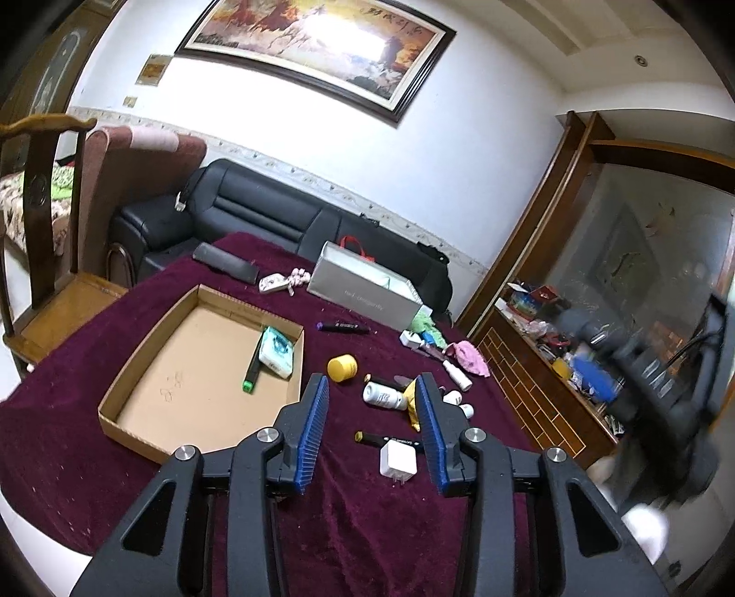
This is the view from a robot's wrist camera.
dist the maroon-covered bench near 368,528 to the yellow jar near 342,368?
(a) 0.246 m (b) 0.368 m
a
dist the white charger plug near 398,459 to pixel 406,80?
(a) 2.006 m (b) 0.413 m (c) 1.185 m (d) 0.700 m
a
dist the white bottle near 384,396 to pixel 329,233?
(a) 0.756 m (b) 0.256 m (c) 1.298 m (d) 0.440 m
c
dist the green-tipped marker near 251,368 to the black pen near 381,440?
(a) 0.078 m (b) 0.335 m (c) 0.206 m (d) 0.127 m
c
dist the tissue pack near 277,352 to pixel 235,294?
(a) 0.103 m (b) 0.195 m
b
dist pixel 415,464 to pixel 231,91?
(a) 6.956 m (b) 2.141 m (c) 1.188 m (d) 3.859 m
b
